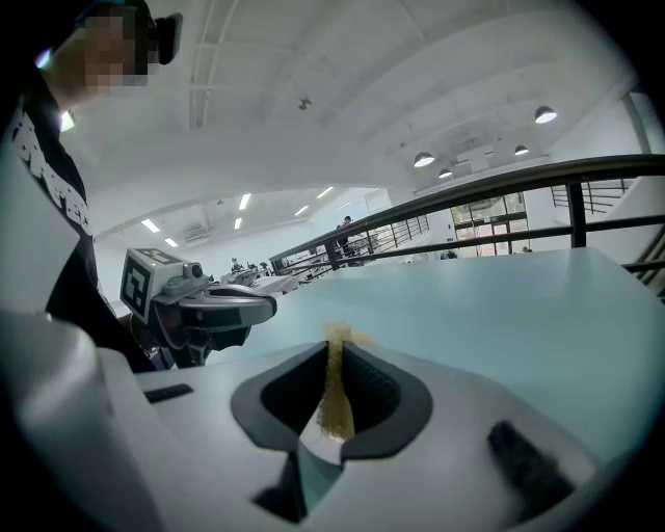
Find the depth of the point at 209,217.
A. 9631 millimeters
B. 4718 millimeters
B. 4718 millimeters

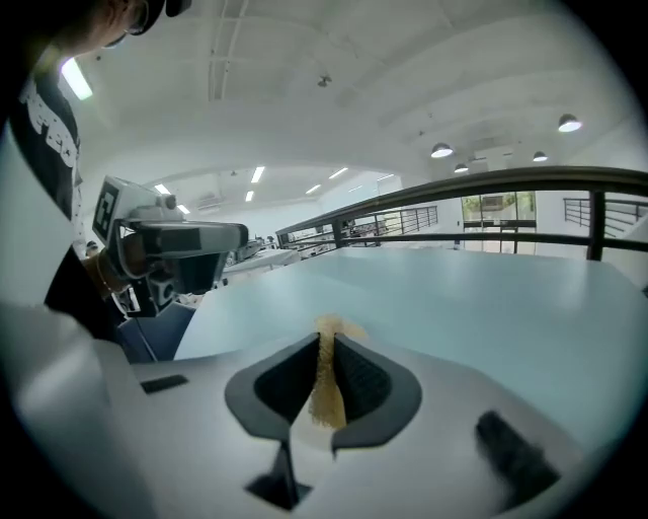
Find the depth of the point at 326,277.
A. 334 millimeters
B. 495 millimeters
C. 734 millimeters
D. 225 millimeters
B. 495 millimeters

